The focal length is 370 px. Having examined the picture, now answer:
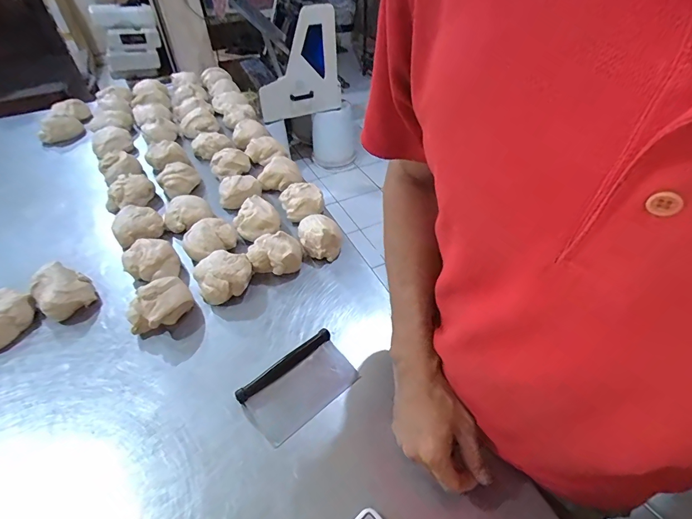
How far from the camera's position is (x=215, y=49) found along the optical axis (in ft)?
6.49

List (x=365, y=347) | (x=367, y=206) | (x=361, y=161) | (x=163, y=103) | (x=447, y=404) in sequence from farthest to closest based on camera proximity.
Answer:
(x=361, y=161)
(x=367, y=206)
(x=163, y=103)
(x=365, y=347)
(x=447, y=404)

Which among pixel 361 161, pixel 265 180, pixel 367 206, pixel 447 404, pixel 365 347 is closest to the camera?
pixel 447 404

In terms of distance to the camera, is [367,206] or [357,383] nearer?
[357,383]

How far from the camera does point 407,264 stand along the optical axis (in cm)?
44.3

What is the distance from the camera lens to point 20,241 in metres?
0.93

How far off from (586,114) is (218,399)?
1.750 feet

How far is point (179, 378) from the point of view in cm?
55.0

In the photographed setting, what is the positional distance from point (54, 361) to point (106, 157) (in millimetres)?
521

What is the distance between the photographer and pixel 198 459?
0.47 m

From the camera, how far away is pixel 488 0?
0.630 ft

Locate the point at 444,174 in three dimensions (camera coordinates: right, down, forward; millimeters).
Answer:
(70, -61, 262)

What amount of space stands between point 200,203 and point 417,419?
2.067 feet

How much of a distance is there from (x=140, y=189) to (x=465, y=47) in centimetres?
82.8

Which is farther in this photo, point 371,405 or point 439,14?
point 371,405

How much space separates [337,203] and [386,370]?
160.5 centimetres

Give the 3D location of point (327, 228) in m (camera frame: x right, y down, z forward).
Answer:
(-0.034, -0.059, 0.702)

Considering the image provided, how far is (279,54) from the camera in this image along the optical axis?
2.03 metres

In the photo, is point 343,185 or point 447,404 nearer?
point 447,404

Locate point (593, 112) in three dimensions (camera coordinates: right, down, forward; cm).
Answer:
(10.8, -6.4, 16.1)

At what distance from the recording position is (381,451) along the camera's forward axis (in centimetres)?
48.0

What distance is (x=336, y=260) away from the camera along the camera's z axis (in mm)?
712

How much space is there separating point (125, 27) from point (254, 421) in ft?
8.75
